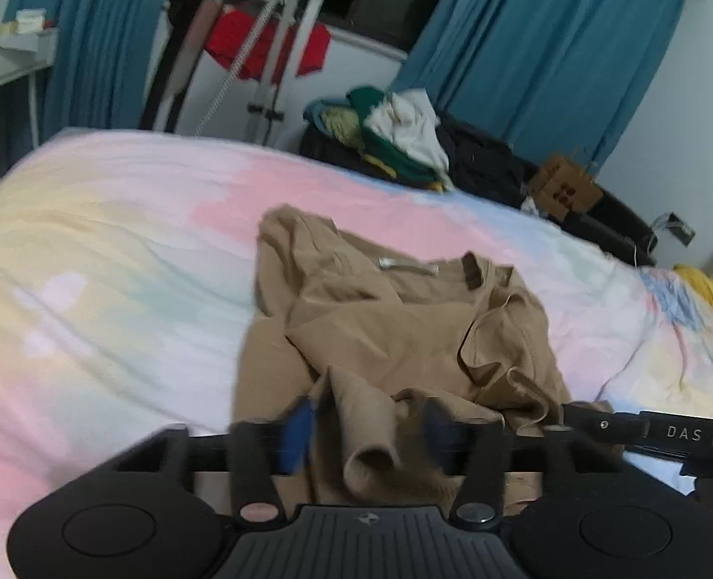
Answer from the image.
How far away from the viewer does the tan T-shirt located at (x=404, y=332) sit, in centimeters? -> About 21.3 centimeters from the camera.
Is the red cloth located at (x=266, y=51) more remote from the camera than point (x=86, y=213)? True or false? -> True.
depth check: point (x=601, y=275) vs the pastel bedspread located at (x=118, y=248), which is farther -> It's point (x=601, y=275).
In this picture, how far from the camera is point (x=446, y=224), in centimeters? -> It's 47.6 centimeters away.
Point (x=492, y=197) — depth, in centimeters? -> Somewhere near 112.4 centimeters.
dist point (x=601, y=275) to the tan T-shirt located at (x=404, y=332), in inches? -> approx 24.7 inches
